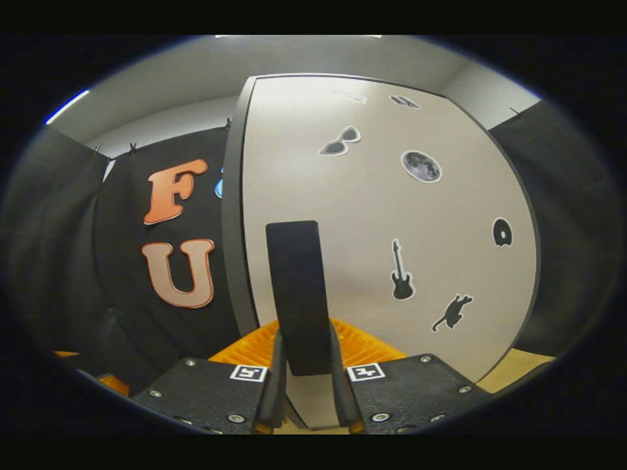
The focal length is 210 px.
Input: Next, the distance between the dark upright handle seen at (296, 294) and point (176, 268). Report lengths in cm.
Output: 71.3 cm
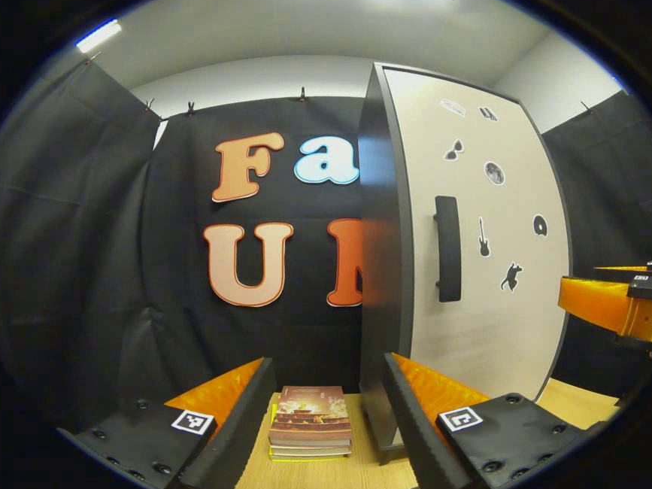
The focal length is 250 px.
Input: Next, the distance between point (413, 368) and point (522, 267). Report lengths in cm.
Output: 30.3 cm
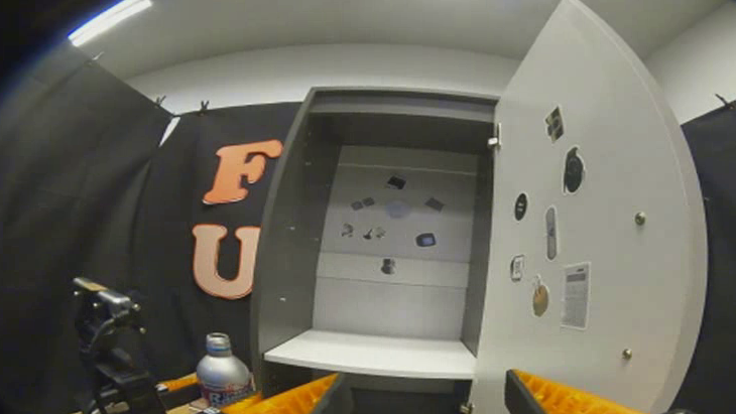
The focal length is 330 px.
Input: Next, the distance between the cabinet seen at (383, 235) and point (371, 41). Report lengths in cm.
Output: 172.5 cm
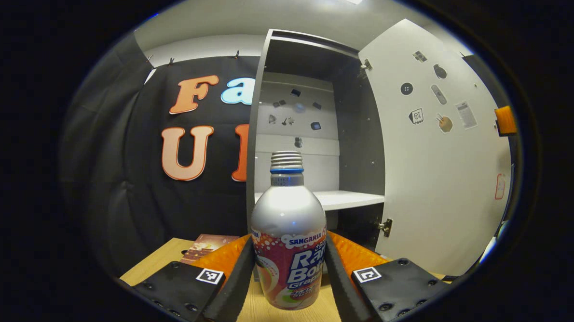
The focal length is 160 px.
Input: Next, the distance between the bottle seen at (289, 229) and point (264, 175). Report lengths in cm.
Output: 48.4 cm
